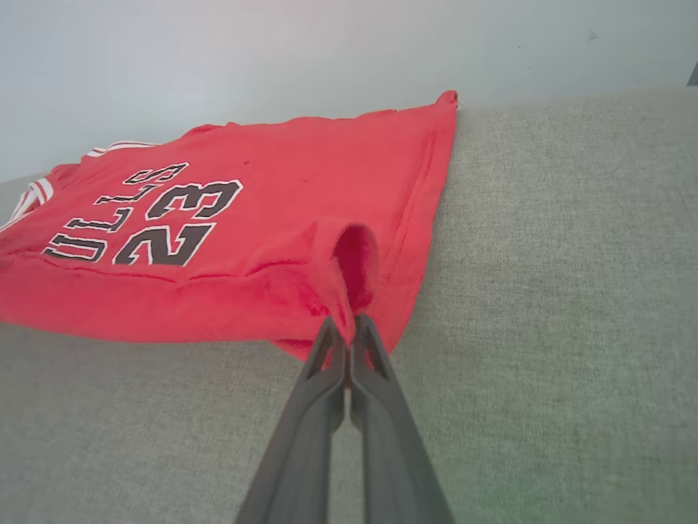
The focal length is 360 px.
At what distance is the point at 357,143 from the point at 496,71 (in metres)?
0.225

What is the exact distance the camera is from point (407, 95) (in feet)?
1.403

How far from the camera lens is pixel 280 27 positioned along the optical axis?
0.380 meters

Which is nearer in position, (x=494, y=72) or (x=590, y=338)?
(x=590, y=338)

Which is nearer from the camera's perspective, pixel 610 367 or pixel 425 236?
pixel 610 367

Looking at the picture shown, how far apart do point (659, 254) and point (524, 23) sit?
11.19 inches

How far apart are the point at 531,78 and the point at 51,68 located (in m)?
0.610

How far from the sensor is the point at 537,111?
0.243 metres

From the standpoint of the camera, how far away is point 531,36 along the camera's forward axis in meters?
0.348

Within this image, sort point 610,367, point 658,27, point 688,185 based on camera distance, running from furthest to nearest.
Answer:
point 658,27
point 688,185
point 610,367

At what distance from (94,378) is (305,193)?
0.165 m

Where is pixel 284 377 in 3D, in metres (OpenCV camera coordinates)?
(-0.031, 0.056, 0.174)

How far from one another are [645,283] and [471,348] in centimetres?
8.3

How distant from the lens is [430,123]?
258 mm

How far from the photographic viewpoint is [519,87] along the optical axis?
395 millimetres

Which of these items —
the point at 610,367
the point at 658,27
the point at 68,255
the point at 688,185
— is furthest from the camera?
the point at 658,27

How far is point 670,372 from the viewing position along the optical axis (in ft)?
0.455

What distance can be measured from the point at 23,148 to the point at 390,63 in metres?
0.680

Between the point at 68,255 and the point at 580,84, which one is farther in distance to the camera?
the point at 580,84

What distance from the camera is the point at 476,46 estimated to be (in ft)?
1.203

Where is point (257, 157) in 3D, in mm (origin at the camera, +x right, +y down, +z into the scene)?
(-74, -83, 288)

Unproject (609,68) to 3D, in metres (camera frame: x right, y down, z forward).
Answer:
(0.263, -0.196, 0.360)

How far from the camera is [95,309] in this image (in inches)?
8.28
